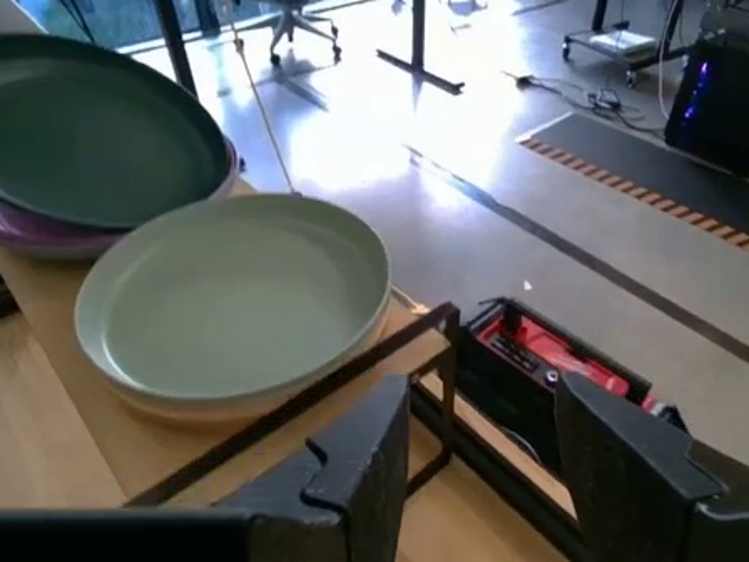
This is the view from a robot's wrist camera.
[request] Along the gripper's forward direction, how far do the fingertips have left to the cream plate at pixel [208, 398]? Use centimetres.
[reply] The cream plate at pixel [208, 398] is 13.8 cm ahead.
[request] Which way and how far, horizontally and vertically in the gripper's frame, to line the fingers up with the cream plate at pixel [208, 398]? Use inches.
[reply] Aligning the claw with the cream plate at pixel [208, 398] in gripper coordinates takes 4.8 in left and 3.3 in down.
